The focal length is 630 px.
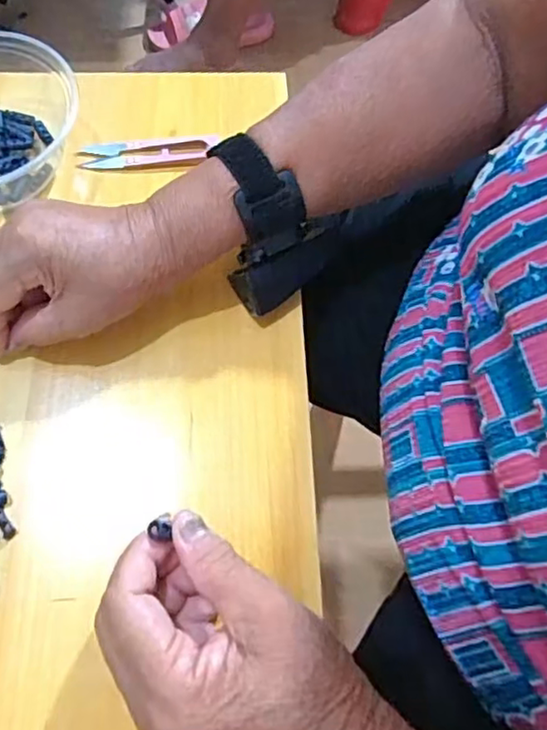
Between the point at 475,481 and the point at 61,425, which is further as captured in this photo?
the point at 61,425

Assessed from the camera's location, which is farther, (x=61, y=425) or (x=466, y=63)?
(x=61, y=425)

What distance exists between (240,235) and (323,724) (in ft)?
0.72

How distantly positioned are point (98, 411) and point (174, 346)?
59mm

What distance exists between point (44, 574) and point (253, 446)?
0.13 metres

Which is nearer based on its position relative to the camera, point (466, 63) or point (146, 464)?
point (466, 63)

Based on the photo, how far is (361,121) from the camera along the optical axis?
0.32 metres

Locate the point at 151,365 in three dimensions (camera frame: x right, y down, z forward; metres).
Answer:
(-0.075, -0.003, 0.376)

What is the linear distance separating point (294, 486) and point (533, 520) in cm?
13.5

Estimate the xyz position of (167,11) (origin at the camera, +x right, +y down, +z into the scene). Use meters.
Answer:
(-0.202, -0.680, 1.087)

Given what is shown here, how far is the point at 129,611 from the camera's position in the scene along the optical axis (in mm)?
274

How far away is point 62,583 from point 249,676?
119mm

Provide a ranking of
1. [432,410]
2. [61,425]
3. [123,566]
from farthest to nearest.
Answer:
[61,425]
[432,410]
[123,566]

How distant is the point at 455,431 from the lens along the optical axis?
0.989 ft

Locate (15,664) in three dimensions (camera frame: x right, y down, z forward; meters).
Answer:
(-0.128, 0.141, 0.322)

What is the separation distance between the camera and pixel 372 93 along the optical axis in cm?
31.3

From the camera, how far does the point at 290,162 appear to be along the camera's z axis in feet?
1.08

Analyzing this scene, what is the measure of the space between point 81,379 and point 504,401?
0.746ft

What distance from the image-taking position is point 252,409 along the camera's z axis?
375 mm

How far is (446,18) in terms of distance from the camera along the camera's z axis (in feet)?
1.00

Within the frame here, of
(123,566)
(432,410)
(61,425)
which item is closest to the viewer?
(123,566)

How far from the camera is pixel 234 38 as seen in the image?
102.7cm

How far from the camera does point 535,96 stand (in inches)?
11.69
